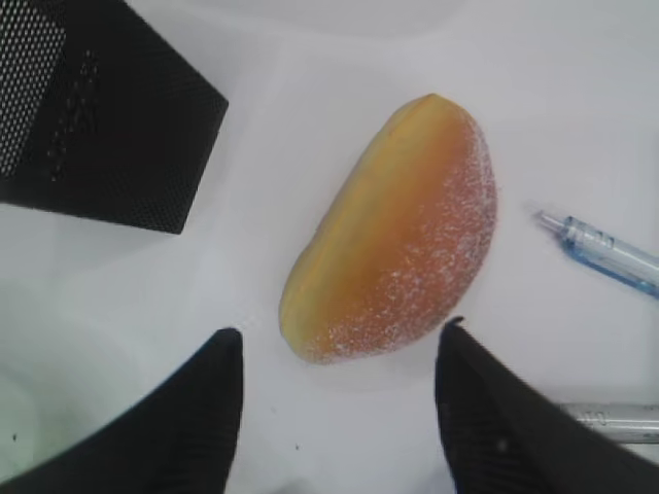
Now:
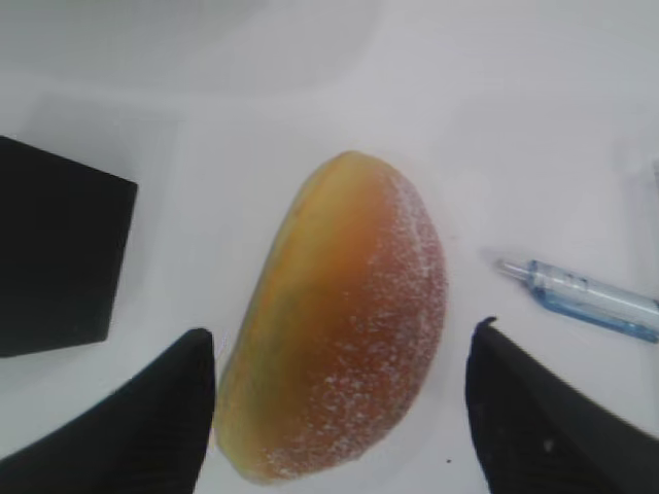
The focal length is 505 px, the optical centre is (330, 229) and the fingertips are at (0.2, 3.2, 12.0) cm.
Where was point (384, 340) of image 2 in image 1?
[447, 248]
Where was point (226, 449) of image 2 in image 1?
[287, 329]
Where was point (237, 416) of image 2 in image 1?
[305, 297]
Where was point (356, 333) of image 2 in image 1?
[423, 240]
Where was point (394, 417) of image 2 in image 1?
[439, 313]
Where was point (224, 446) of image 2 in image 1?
[288, 325]
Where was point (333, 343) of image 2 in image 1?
[402, 245]
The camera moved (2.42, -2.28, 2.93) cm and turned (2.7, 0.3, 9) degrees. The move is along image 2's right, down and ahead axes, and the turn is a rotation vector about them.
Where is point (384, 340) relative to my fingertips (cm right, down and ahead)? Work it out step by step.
In image 1: (447, 248)
Lens distortion: small
Corrected for the turn = (447, 248) rotated by (-2.7, -0.3, -9) degrees = (448, 253)
Disparity in y = 253 − 340 = -87 px
Pixels from centre = 253 − 229 = 24 px
Depth = (focal length × move down − pixels from centre × move ahead) ÷ disparity = (505 × (-2.28) − 24 × 2.93) ÷ (-87) = (-1151.4 − 70.32) ÷ (-87) = -1221.72 ÷ (-87) = 14.0 cm
Right of the camera = (x − centre x) × depth ÷ focal length = (384 − 330) × 14.0 ÷ 505 = 1.5 cm
Down from the camera = (y − centre y) × depth ÷ focal length = (340 − 229) × 14.0 ÷ 505 = 3.1 cm
From the fingertips = (right, down, depth) − fingertips = (1.5, 3.1, 14.0) − (0.2, 3.2, 12.0) = (1.3, -0.1, 2.0) cm
Between the fingers? no
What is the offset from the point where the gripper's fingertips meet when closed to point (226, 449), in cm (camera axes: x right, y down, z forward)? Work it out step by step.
In image 1: (287, 329)
Lens distortion: small
Corrected for the turn = (287, 329) rotated by (-2.7, -0.3, -9) degrees = (302, 360)
Disparity in y = 360 − 449 = -89 px
Pixels from centre = 360 − 229 = 131 px
Depth = (focal length × move down − pixels from centre × move ahead) ÷ disparity = (505 × (-2.28) − 131 × 2.93) ÷ (-89) = (-1151.4 − 383.83) ÷ (-89) = -1535.23 ÷ (-89) = 17.2 cm
Right of the camera = (x − centre x) × depth ÷ focal length = (226 − 330) × 17.2 ÷ 505 = -3.5 cm
Down from the camera = (y − centre y) × depth ÷ focal length = (449 − 229) × 17.2 ÷ 505 = 7.5 cm
From the fingertips = (right, down, depth) − fingertips = (-3.5, 7.5, 17.2) − (0.2, 3.2, 12.0) = (-3.7, 4.3, 5.2) cm
Between the fingers? no
